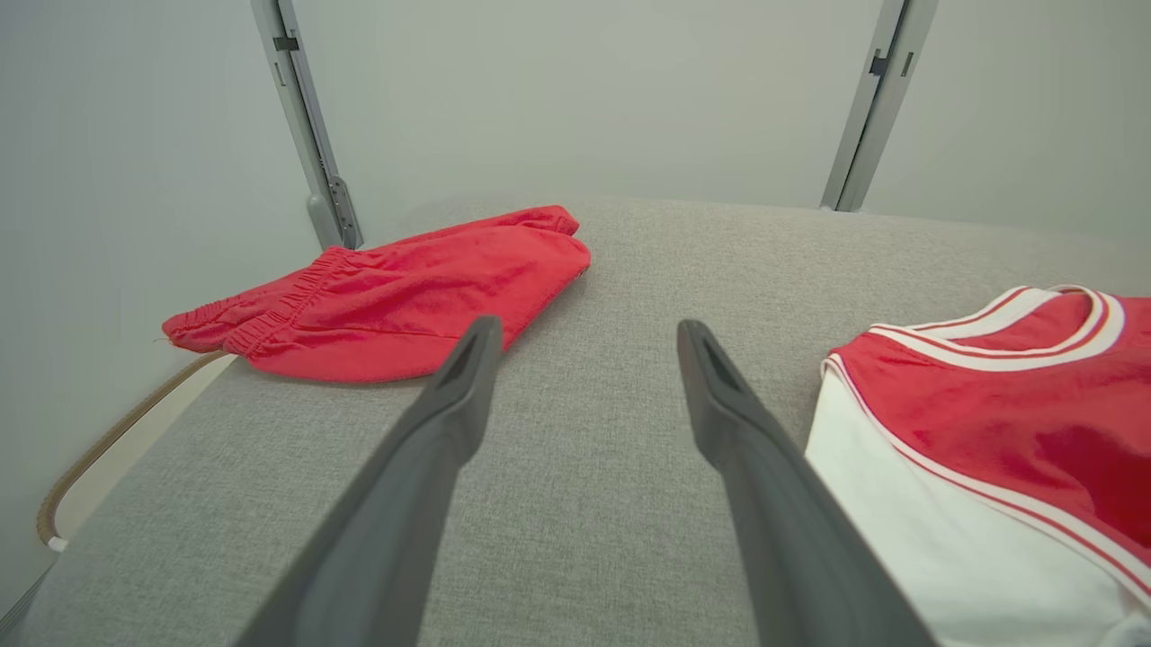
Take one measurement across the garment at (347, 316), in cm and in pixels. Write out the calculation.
Real span ≈ 28.4 cm
Edge pixels: (185, 348), (583, 271)
Span in pixels = √((583 - 185)² + (348 - 271)²) = 405 px
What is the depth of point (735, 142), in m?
0.771
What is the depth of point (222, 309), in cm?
30.8
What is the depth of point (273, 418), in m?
0.240
